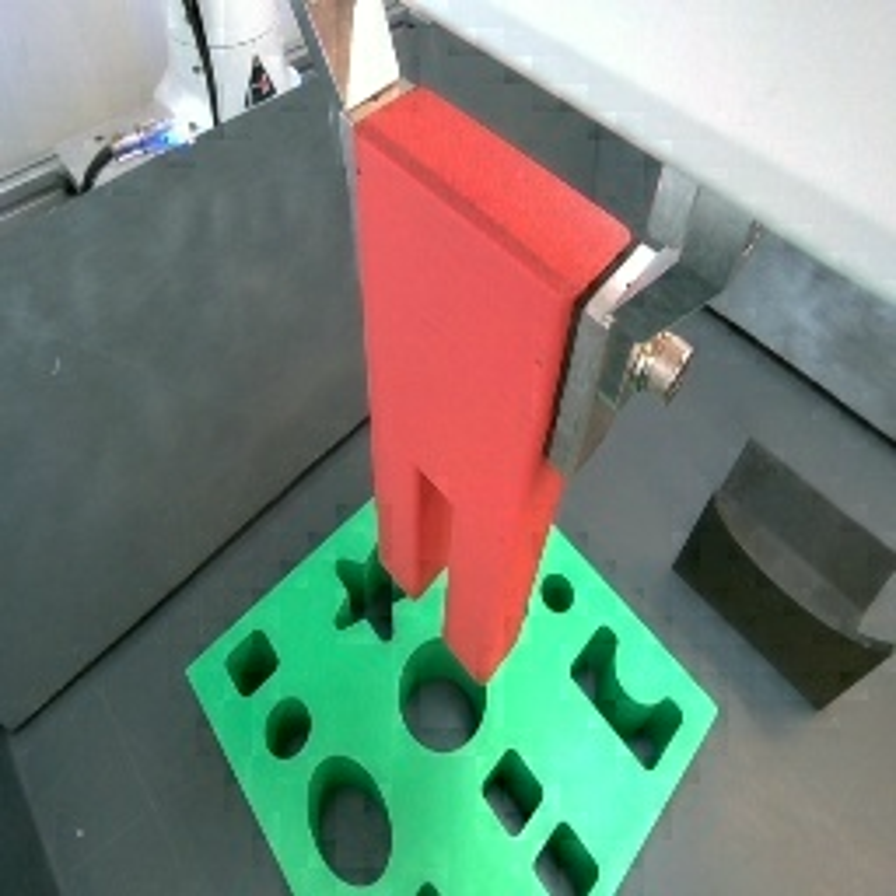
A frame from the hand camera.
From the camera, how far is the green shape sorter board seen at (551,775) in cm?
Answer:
The camera is 30.7 cm from the green shape sorter board seen at (551,775).
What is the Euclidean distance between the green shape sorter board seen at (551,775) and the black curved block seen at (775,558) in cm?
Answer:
Somewhere around 25.1 cm.
